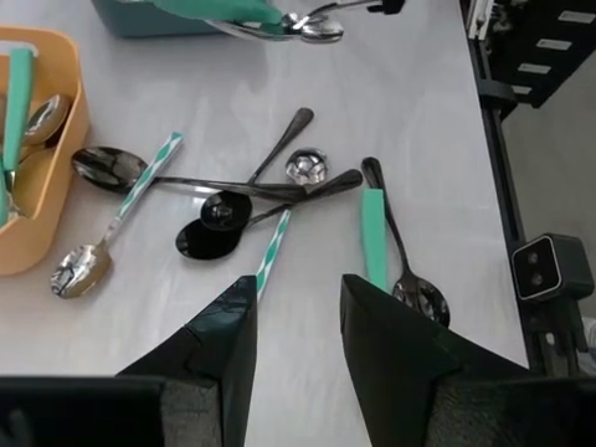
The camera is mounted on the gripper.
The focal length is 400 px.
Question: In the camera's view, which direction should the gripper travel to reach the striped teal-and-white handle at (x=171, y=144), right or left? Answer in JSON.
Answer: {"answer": "left"}

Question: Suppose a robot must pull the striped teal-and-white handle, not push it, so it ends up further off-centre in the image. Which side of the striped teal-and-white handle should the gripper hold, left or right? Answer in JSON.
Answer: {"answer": "left"}

